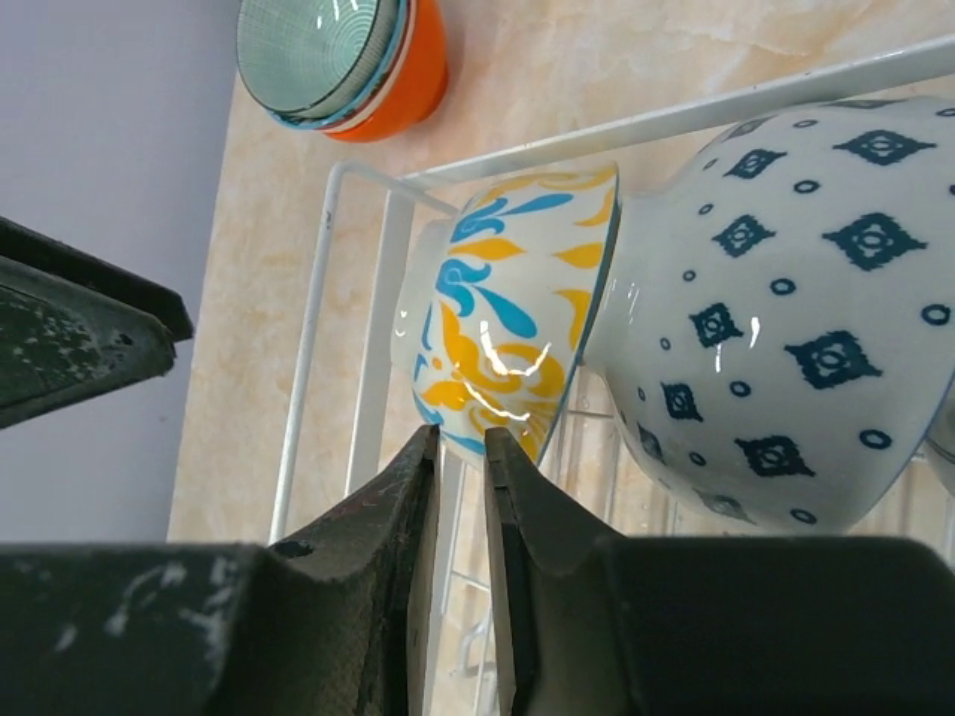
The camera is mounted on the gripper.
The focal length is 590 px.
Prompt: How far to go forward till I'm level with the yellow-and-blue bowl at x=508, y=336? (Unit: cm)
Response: Estimated 2.6 centimetres.

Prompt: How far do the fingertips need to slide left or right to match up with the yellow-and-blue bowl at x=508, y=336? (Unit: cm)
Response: That's 1.2 centimetres right.

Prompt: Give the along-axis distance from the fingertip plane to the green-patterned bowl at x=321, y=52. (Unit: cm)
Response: I'd say 30.5 centimetres.

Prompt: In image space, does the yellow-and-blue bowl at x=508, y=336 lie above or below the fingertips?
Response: The yellow-and-blue bowl at x=508, y=336 appears above the fingertips in the image.

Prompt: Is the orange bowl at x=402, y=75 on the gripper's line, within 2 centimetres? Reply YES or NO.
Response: NO

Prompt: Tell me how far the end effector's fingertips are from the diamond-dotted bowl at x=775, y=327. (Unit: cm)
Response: 7.7 centimetres from the fingertips.

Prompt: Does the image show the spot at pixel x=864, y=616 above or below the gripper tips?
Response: The spot at pixel x=864, y=616 appears below the gripper tips in the image.

